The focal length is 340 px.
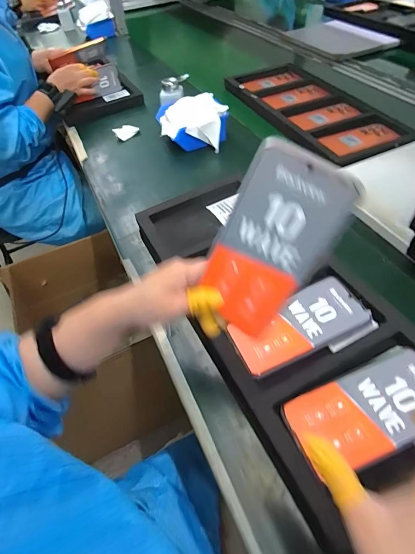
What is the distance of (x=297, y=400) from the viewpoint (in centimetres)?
39.8

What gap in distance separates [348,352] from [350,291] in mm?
89

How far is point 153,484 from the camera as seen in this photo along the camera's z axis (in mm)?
538

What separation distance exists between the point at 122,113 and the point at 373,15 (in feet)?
3.364

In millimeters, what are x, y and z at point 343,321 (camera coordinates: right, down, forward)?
(166, 50, 445)

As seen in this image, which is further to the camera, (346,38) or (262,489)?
(346,38)

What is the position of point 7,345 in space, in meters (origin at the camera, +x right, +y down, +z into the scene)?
(-0.223, 0.072, 0.376)

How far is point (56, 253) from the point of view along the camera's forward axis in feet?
2.952

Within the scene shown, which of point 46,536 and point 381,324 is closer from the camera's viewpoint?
point 46,536

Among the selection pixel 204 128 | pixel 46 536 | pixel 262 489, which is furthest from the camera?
pixel 204 128

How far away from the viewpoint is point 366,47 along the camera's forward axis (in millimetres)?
1062

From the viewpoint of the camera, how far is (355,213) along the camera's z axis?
0.547 metres

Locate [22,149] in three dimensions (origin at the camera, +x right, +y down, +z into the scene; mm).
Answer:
(-438, -307, 747)

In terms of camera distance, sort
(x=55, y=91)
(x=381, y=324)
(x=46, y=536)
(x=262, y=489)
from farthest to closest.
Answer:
(x=55, y=91) > (x=381, y=324) > (x=262, y=489) > (x=46, y=536)

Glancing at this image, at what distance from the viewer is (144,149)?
0.762m

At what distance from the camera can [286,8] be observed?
2.010 meters

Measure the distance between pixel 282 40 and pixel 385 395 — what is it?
1231 mm

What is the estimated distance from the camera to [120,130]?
78.4 cm

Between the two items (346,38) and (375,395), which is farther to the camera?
(346,38)

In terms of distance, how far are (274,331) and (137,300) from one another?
186mm

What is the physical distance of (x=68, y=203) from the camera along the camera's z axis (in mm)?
964

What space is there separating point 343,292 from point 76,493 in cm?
37.1

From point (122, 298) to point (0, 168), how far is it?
752 millimetres
